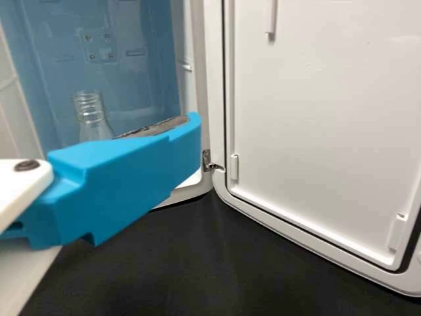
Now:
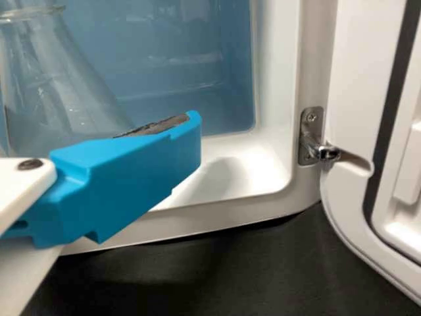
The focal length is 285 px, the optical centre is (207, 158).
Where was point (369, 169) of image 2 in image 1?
[224, 170]
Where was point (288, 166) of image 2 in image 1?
[200, 172]
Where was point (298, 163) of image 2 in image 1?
[204, 171]
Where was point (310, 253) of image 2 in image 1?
[210, 207]
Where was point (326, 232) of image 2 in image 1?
[216, 198]
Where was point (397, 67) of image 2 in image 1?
[225, 139]
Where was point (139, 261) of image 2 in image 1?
[137, 219]
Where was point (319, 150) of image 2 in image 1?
[209, 165]
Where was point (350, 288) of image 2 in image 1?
[223, 215]
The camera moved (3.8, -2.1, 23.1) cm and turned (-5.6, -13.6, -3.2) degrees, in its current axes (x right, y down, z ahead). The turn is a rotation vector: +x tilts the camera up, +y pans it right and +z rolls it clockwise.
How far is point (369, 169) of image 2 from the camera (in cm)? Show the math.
Same point in image 1: (224, 170)
Lens distortion: small
Corrected for the turn = (224, 170) rotated by (5.6, 13.6, 3.2) degrees = (294, 145)
Disparity in x = 294 - 369 = -75 px
Pixels from centre = 294 - 207 = 87 px
Depth = (focal length * move right - pixels from centre * move ahead) / disparity = (285 * 3.8 - 87 * 23.1) / (-75) = (1083 - 2009.7) / (-75) = -926.7 / (-75) = 12.4 cm
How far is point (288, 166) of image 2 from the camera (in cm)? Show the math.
Same point in image 1: (200, 172)
Lens distortion: small
Corrected for the turn = (200, 172) rotated by (5.6, 13.6, 3.2) degrees = (269, 146)
Disparity in y = 146 - 166 = -20 px
Pixels from centre = 146 - 158 = -12 px
Depth = (focal length * move down - pixels from centre * move ahead) / disparity = (285 * (-2.1) - (-12) * 23.1) / (-20) = (-598.5 - (-277.2)) / (-20) = -321.3 / (-20) = 16.1 cm
